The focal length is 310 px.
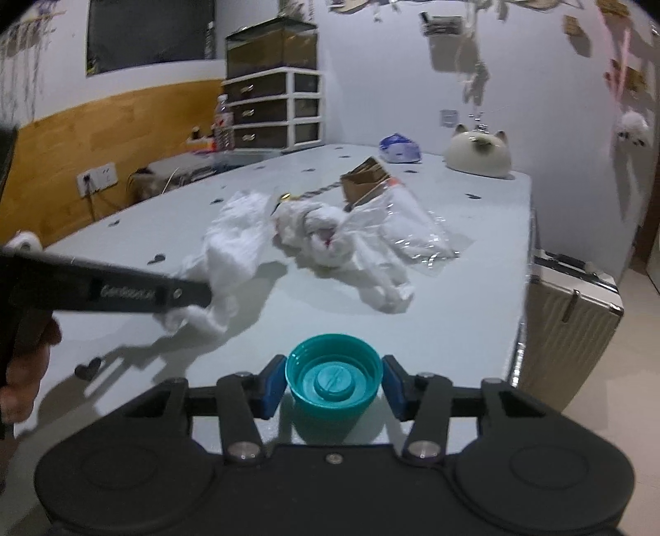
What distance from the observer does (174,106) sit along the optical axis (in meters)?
1.015

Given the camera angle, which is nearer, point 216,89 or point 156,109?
point 156,109

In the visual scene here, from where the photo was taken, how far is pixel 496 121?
2.383 feet

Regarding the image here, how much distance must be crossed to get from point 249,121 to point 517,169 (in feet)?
2.977

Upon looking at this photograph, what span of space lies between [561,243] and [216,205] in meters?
0.951

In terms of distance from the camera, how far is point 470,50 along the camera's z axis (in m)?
0.646

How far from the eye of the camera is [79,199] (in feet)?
2.688

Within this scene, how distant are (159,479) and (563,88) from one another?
1026 millimetres

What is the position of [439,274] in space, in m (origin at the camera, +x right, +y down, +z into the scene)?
(0.098, -0.011, 0.283)

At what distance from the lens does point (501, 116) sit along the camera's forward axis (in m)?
0.711

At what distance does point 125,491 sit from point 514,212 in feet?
1.810

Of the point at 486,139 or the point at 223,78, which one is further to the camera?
the point at 223,78

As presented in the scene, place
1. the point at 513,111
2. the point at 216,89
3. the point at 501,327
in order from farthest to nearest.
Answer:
1. the point at 216,89
2. the point at 513,111
3. the point at 501,327

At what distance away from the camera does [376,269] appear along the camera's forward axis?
238 mm

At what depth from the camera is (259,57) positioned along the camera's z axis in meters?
0.826

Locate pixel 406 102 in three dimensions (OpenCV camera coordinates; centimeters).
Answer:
(22.9, -60.1, 85.7)

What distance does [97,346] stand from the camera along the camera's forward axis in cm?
19.8

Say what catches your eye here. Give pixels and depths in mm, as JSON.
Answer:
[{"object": "teal bottle cap", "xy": [334, 367], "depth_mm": 145}, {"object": "ribbed suitcase", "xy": [569, 313], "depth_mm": 637}]
